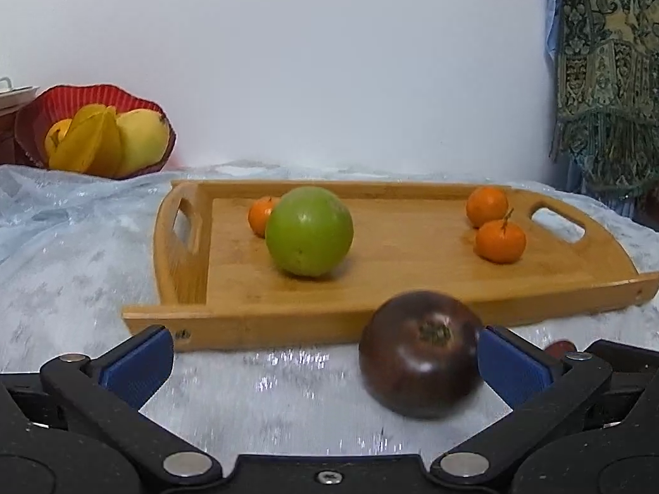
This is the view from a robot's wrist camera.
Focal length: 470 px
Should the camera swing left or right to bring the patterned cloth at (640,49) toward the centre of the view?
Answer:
right
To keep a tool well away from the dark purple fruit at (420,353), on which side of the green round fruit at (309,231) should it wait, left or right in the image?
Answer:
left
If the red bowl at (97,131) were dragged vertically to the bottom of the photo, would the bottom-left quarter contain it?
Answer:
yes
